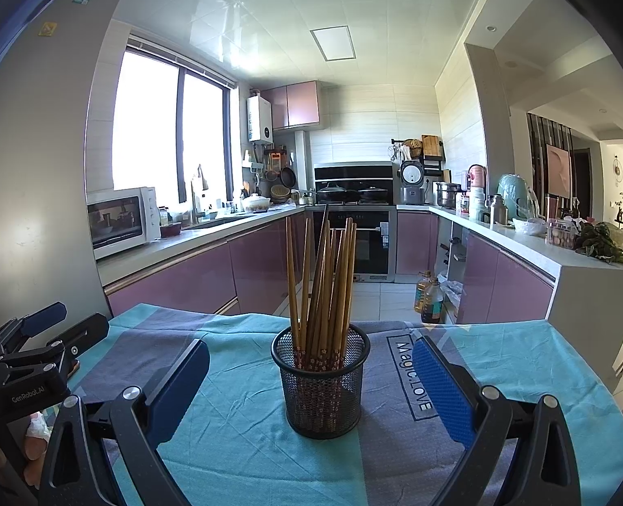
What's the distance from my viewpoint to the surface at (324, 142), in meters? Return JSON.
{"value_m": 2.85}
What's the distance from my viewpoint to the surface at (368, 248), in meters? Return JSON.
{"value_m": 2.48}
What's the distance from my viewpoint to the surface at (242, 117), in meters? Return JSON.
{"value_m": 2.30}
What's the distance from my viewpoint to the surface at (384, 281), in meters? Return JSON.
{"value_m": 2.51}
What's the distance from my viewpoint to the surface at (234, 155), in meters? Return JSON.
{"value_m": 2.37}
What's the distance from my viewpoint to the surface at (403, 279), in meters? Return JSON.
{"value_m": 2.45}
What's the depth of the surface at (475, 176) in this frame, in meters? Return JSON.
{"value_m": 1.44}
